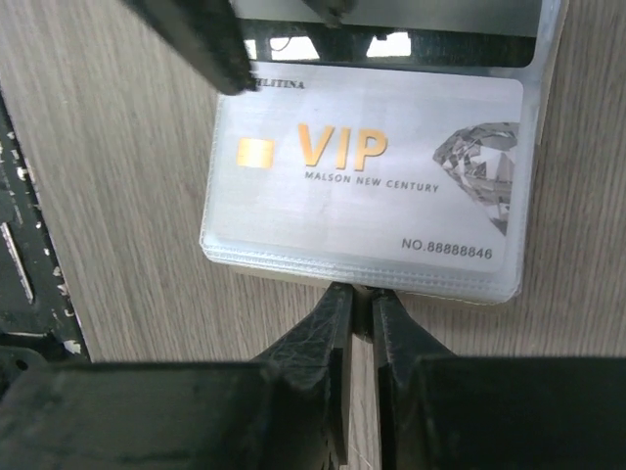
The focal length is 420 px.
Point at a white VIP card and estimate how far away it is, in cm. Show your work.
Position in the image: (366, 165)
Opposite edges: (212, 155), (513, 177)
Size in pixels = sqrt((513 - 212)^2 + (177 - 155)^2) = 302 px
Real size ≈ 8.8 cm
Depth = focal length * real size / size in pixels = 420 * 8.8 / 302 = 12.2 cm
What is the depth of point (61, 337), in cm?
19.9
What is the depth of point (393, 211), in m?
0.120
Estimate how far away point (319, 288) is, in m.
0.167
